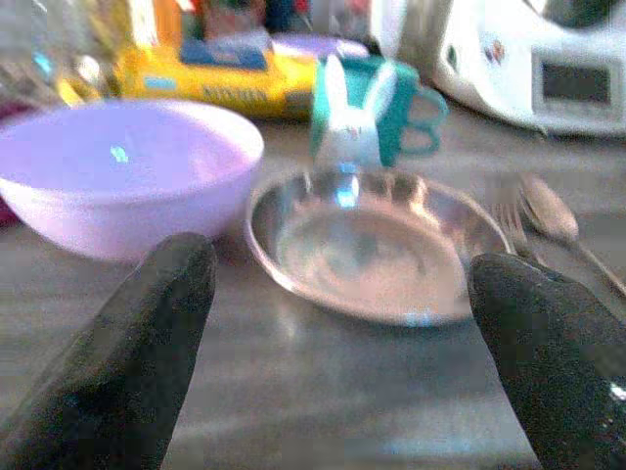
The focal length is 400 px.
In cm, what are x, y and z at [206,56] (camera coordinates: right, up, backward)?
(-11.8, 18.5, -41.4)

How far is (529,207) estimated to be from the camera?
1.062 ft

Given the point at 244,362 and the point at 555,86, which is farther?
the point at 555,86

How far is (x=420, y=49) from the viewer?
0.688 metres

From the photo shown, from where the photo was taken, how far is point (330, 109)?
298 mm

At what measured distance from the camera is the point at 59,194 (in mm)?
162

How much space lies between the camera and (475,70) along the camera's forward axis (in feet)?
1.645

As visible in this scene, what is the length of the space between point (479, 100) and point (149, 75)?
40.2 cm

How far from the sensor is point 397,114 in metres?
0.299

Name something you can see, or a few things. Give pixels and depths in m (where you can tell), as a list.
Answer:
- bowl (127, 175)
- plate (377, 245): 0.261 m

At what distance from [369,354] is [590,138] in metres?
0.532

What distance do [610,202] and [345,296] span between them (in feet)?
1.021

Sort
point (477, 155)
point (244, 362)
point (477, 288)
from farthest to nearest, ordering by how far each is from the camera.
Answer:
point (477, 155) > point (244, 362) > point (477, 288)

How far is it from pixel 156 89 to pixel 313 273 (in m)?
0.267

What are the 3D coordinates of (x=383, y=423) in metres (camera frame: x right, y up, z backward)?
(0.028, -0.081, -0.163)

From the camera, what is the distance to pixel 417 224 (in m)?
0.282

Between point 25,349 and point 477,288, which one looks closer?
point 477,288

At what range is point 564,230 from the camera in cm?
29.9
